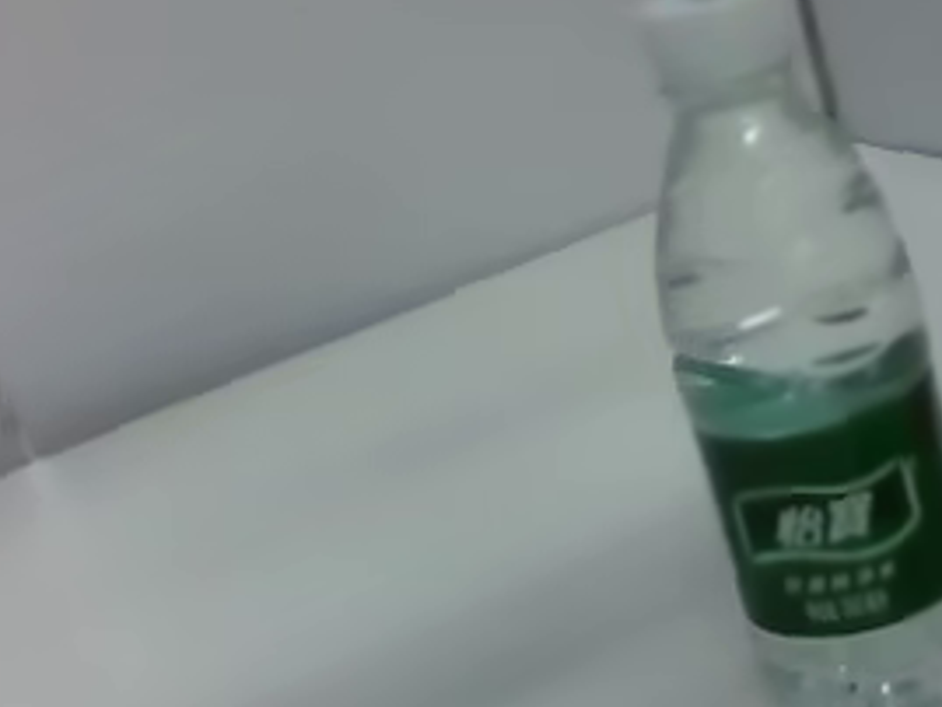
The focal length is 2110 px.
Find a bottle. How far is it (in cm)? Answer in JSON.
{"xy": [786, 274], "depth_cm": 46.9}
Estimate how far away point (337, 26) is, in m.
0.93
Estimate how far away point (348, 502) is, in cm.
75.4
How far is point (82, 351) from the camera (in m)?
0.92
